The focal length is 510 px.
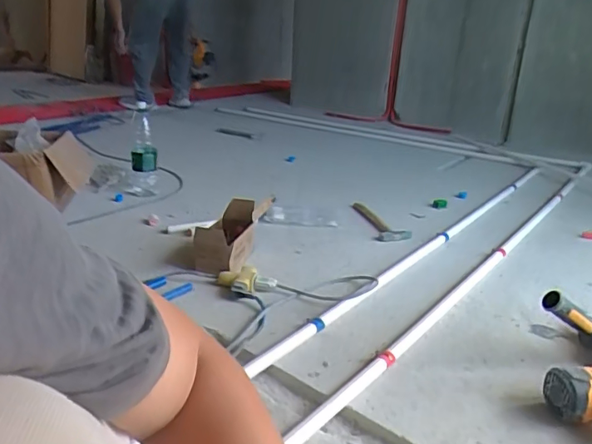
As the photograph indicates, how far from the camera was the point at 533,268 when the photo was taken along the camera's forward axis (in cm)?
137.0

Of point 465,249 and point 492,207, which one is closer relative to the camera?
point 465,249

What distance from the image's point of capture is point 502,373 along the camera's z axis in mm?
938

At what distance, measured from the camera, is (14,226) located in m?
0.181

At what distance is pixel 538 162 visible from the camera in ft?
7.743

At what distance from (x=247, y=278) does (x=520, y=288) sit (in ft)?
2.186

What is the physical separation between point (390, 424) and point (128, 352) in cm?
67.6

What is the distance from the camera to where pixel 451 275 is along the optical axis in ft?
4.229

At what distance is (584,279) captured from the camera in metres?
1.321

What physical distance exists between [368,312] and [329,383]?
0.260 m

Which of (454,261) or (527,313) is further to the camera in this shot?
(454,261)

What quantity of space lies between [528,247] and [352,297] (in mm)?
673

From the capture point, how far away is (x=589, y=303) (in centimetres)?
119.8

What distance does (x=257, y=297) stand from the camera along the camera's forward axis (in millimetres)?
1154

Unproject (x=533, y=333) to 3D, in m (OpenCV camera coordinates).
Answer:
(0.498, 0.233, 1.070)

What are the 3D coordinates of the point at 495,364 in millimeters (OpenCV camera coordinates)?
(376, 268, 959)

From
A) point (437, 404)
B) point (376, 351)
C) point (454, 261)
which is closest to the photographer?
point (437, 404)

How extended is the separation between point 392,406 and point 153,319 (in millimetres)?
676

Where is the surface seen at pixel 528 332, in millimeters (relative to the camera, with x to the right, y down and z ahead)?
(490, 232, 1074)

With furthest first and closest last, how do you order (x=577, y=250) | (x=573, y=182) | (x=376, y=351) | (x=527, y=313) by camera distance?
(x=573, y=182)
(x=577, y=250)
(x=527, y=313)
(x=376, y=351)

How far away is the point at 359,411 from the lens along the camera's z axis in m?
0.830

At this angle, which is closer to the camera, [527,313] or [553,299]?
[553,299]

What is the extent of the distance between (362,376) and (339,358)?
0.255 ft
